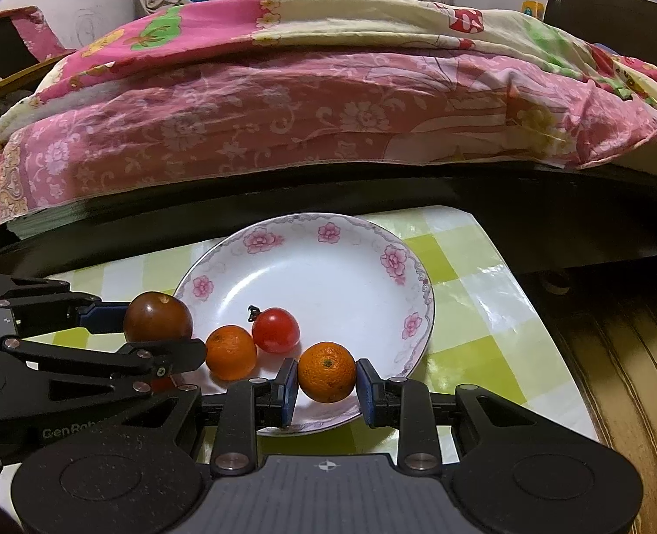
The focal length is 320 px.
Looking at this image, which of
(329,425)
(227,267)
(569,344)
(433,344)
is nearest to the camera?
(329,425)

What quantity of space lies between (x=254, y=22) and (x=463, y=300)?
0.35m

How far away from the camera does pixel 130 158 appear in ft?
0.85

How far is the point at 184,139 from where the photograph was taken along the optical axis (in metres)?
0.26

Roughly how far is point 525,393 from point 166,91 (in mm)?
390

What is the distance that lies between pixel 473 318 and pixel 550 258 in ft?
0.89

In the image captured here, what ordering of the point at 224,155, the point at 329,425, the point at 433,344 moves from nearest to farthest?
the point at 329,425 < the point at 433,344 < the point at 224,155

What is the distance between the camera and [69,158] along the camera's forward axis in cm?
24.8

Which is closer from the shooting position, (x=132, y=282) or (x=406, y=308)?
(x=406, y=308)

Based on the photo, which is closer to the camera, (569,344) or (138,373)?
(138,373)

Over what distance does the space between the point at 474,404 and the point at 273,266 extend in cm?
21.4

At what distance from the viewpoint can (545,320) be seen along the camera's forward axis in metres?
0.55

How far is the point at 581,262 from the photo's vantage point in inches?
15.51

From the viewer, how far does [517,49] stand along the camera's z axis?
28.4 cm

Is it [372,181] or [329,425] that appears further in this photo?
[372,181]

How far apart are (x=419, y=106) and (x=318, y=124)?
0.09 m

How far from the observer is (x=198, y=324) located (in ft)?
0.74

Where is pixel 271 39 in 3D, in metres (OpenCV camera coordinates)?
(-0.053, -0.212, 0.242)

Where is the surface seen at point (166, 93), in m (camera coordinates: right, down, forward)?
(-0.155, -0.170, 0.251)

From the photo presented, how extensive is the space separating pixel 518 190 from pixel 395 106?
0.17 m

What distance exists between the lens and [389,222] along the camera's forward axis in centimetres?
30.0

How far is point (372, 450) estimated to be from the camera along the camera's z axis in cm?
16.3

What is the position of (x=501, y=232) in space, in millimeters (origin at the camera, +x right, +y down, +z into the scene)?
(206, -43, 344)
